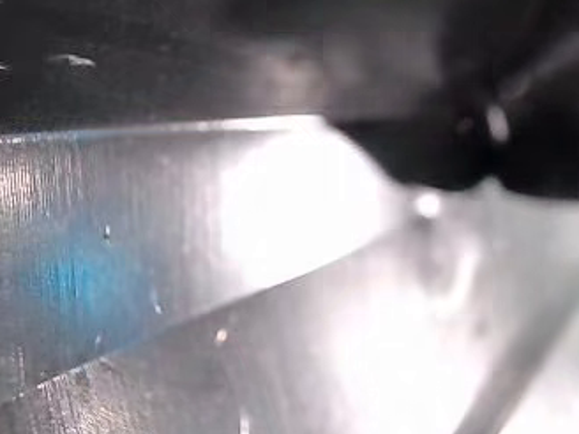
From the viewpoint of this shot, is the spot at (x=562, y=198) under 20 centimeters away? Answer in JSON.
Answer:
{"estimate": true}
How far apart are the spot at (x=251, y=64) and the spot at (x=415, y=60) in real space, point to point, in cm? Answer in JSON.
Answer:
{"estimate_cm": 2.9}
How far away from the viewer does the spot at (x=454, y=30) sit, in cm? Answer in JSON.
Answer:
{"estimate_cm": 8.5}
